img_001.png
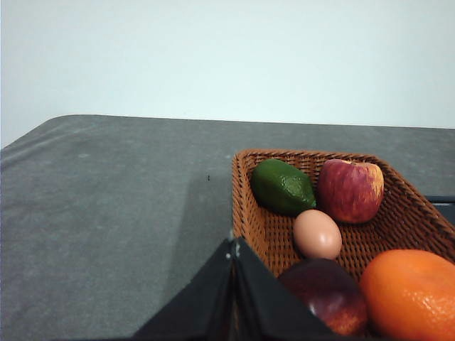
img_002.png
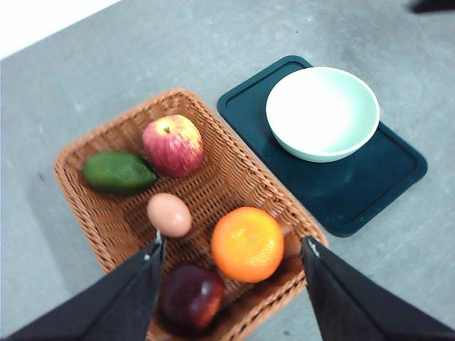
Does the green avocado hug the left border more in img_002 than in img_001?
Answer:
yes
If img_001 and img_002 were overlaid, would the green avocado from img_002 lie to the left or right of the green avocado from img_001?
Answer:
left
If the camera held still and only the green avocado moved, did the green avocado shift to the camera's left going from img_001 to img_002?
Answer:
yes
